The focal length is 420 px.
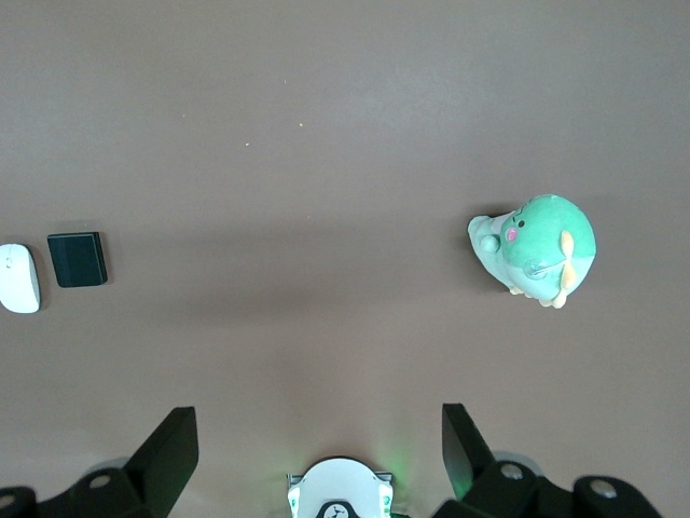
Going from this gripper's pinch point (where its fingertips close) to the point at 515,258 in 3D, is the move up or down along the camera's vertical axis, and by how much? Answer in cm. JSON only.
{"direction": "up", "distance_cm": 6.2}

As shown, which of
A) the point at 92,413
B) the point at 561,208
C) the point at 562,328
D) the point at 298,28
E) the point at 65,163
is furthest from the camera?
the point at 92,413

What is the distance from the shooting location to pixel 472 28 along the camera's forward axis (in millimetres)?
565

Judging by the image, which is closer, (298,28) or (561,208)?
(561,208)

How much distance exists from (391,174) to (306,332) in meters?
0.28

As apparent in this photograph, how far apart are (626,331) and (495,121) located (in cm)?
40.6

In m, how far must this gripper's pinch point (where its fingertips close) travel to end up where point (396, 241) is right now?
0.49

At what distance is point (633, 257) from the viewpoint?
0.64 m

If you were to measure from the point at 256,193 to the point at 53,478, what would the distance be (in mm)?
653

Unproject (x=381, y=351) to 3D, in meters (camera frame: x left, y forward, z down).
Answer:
(-0.055, 0.686, 0.149)

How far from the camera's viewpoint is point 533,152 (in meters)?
0.60

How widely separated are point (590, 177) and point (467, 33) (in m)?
0.27

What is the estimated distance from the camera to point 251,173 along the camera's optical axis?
0.62 meters

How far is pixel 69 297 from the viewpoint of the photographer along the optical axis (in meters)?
0.67

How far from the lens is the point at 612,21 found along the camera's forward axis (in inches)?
22.05

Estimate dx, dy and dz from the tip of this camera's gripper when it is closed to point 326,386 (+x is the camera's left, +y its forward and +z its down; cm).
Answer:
(2.5, 54.0, 15.3)

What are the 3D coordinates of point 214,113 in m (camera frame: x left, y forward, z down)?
(0.192, 0.596, -0.211)

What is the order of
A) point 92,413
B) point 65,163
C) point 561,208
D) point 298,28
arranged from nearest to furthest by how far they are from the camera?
point 561,208, point 298,28, point 65,163, point 92,413

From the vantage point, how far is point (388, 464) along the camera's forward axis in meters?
0.74

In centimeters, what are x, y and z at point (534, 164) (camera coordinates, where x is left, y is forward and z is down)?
(-27.4, 60.9, -14.1)

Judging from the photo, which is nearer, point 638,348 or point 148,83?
point 148,83

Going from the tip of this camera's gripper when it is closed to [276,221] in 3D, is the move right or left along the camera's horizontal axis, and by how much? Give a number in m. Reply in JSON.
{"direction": "left", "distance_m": 0.097}

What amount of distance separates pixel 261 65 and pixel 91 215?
344 millimetres

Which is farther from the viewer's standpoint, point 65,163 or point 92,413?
point 92,413

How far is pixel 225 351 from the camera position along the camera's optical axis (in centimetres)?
68.9

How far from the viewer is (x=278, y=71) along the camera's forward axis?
581 millimetres

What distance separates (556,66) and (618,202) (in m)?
0.22
